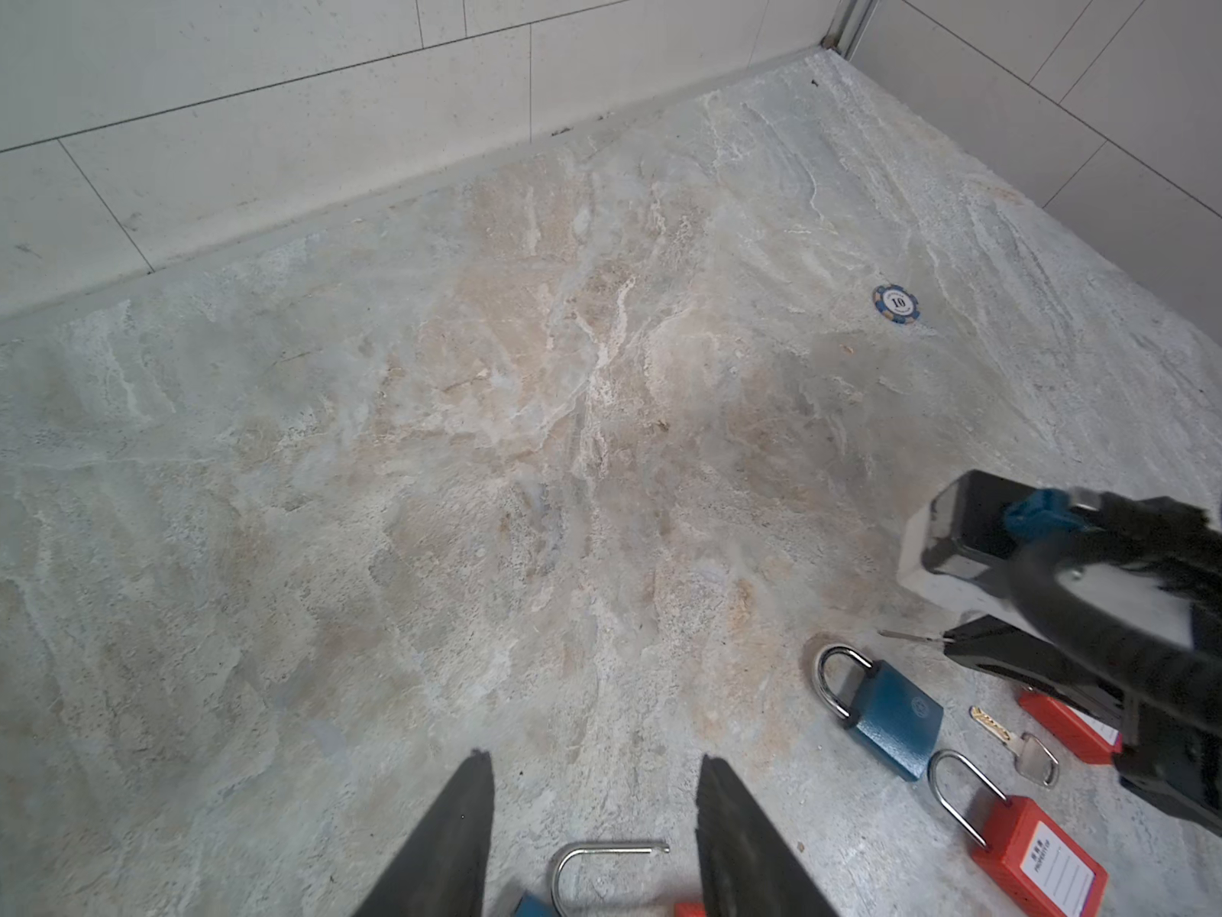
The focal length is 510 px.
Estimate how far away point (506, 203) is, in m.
0.43
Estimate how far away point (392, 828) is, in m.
0.24
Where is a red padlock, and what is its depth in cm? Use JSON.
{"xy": [1055, 880], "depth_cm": 25.0}
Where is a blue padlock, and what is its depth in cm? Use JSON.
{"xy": [891, 717], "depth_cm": 27.7}
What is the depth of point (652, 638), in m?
0.29
